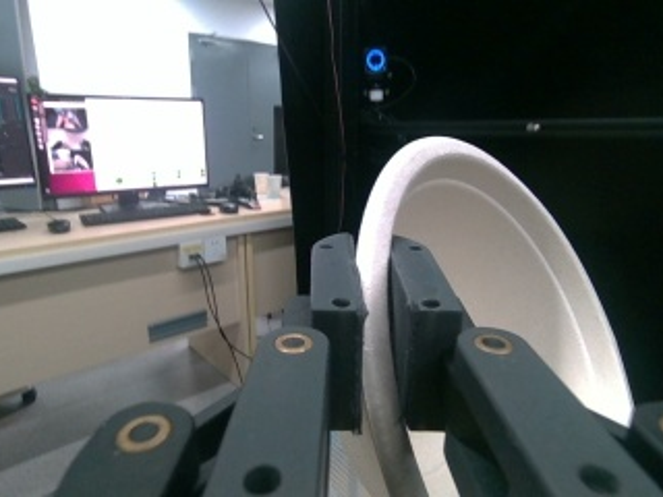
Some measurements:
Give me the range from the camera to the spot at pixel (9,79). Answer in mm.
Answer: 1421mm
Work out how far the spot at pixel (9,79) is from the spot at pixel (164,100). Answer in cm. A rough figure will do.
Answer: 49cm
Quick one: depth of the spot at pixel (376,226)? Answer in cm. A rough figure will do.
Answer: 11cm
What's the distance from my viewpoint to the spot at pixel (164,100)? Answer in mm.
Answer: 1686mm
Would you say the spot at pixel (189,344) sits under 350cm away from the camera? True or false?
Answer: true
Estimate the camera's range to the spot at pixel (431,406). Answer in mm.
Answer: 82mm
